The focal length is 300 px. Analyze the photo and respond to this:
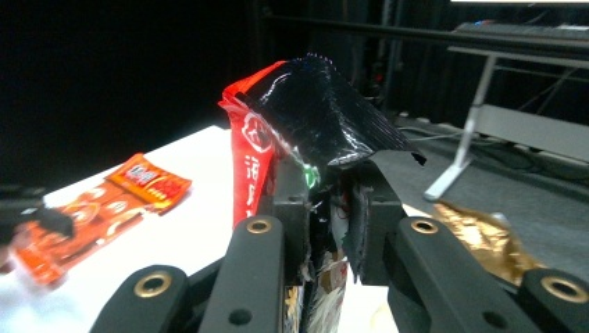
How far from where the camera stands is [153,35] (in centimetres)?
118.2

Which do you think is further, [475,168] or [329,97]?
[475,168]

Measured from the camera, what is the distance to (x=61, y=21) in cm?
93.5

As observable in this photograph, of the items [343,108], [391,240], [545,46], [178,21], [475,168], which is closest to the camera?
[391,240]

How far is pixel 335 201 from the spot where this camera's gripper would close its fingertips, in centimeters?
2.0

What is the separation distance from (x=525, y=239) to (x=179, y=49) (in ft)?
5.578

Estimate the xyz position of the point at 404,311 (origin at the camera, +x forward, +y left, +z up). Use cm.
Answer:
(7.3, -2.7, -3.5)

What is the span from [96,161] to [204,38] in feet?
2.327

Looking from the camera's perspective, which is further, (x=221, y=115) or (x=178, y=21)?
(x=221, y=115)

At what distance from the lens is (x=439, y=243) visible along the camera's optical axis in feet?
0.214

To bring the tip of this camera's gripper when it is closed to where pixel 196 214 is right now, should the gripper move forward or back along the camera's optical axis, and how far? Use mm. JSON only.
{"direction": "forward", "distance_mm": 396}

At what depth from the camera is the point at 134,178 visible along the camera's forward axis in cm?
58.4

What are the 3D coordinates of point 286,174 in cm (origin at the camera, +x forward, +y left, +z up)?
(9.2, 0.2, -0.2)

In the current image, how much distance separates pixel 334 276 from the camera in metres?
0.107

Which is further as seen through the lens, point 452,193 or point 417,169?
point 417,169

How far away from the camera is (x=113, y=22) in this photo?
1.050m

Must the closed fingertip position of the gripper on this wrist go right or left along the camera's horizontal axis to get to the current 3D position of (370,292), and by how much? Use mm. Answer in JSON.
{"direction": "right", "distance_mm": 87}

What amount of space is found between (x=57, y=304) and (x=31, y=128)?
0.851m

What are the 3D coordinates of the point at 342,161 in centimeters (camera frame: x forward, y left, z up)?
(8.2, -1.3, 0.1)

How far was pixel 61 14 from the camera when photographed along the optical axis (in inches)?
36.63

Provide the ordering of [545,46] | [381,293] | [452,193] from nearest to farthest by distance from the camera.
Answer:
[381,293], [545,46], [452,193]

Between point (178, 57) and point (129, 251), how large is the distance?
1.083 metres

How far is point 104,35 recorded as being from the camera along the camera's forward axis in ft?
3.420

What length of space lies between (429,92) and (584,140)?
946 mm

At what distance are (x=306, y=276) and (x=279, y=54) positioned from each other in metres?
1.622

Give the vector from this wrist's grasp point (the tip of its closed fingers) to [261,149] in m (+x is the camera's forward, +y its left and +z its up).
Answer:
(0.039, 0.025, 0.015)

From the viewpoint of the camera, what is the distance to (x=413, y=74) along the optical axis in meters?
2.118
